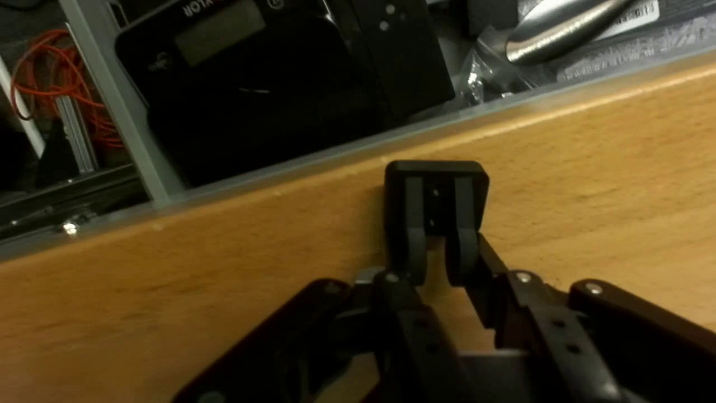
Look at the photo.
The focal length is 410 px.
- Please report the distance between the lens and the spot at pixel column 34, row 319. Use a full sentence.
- Measured from the camera, the spot at pixel column 34, row 319 is 22.7 cm away.
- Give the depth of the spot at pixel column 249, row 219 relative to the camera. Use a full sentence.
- From where the picture was taken, the spot at pixel column 249, row 219 is about 19.6 cm away.
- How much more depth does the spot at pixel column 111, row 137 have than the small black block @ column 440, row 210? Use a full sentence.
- The spot at pixel column 111, row 137 is farther from the camera than the small black block @ column 440, row 210 by 100.4 cm.
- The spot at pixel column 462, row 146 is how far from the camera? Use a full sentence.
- The distance between the lens and the spot at pixel column 462, row 146 is 17.7 cm.
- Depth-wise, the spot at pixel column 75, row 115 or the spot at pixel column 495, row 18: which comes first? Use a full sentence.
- Looking at the spot at pixel column 75, row 115 and the spot at pixel column 495, row 18, the camera sits closer to the spot at pixel column 495, row 18.
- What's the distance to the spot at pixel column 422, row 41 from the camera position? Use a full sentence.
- The depth of the spot at pixel column 422, row 41 is 26.0 cm.
